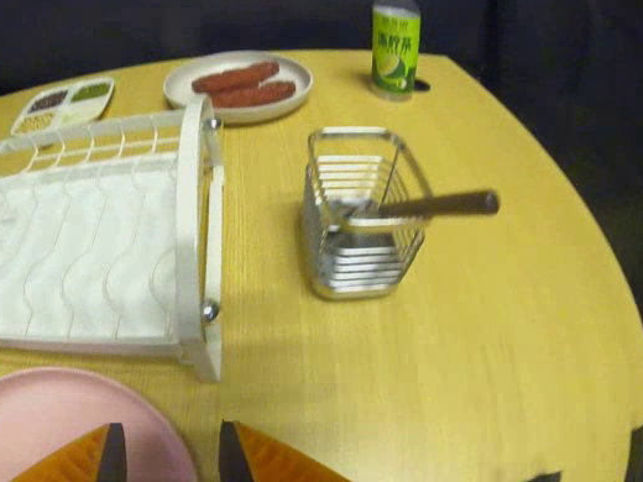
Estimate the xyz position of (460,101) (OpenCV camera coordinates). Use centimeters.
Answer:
(22.1, -22.6, 54.1)

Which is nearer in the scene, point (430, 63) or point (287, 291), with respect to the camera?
point (287, 291)

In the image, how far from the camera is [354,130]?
0.953 feet

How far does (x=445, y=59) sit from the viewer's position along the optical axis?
647 millimetres

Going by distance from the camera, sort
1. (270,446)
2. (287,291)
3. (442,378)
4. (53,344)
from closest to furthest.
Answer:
(270,446)
(53,344)
(442,378)
(287,291)

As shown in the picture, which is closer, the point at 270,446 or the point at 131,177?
the point at 270,446

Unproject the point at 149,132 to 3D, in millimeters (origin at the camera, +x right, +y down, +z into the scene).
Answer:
(-192, -150, 429)

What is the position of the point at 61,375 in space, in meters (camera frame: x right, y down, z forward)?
(-0.165, 0.103, 0.211)

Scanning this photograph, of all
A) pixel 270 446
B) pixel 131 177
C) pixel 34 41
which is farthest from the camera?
pixel 34 41

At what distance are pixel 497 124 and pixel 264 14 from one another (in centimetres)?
44.3

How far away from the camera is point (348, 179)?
0.322 metres

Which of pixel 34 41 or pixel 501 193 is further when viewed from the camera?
pixel 34 41

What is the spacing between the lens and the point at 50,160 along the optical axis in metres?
0.390

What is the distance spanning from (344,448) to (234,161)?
1.062ft

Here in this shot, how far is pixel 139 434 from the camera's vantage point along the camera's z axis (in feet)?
0.675

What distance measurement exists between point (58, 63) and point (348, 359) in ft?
2.428

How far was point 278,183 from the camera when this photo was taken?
0.389 meters

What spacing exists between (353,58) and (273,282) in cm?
49.5

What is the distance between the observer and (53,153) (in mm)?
394

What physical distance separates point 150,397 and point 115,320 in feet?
0.240

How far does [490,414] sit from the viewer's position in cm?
24.7

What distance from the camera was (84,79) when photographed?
0.557 m

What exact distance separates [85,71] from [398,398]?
763 mm
